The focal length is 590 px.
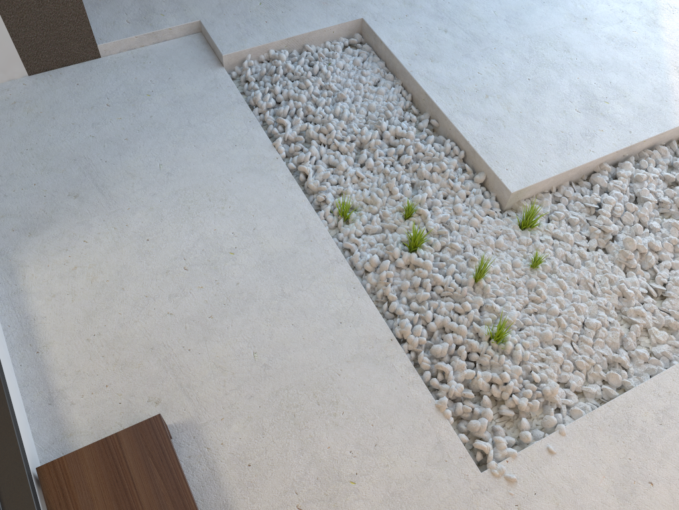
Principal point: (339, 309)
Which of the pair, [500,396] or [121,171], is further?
[121,171]

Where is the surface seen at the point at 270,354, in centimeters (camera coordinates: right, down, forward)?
(-22, 14, 192)

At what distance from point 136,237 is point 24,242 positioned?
0.38 meters

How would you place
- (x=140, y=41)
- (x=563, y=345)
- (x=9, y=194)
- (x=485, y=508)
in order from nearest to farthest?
(x=485, y=508)
(x=563, y=345)
(x=9, y=194)
(x=140, y=41)

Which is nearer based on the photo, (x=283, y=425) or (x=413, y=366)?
(x=283, y=425)

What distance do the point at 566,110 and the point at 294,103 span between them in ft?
3.84

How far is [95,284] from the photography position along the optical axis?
2008 millimetres

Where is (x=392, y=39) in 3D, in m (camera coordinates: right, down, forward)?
(0.25, -1.25, 2.70)

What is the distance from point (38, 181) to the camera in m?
2.22

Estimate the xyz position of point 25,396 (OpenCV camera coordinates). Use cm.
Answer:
(-96, 26, 179)

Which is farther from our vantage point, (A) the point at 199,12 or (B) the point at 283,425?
(A) the point at 199,12

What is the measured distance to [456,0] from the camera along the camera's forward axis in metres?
2.88

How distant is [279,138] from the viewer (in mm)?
2378

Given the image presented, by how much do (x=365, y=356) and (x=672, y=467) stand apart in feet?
3.30

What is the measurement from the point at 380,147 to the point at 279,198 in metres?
0.53

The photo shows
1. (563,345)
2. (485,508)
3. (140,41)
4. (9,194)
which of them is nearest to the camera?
(485,508)

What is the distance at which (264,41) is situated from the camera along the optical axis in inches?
104

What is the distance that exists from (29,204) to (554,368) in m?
1.97

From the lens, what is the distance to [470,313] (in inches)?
79.2

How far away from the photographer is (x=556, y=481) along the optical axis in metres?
1.76

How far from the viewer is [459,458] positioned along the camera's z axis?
1778 mm

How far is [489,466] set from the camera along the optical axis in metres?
1.77

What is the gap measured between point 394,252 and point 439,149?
61 centimetres
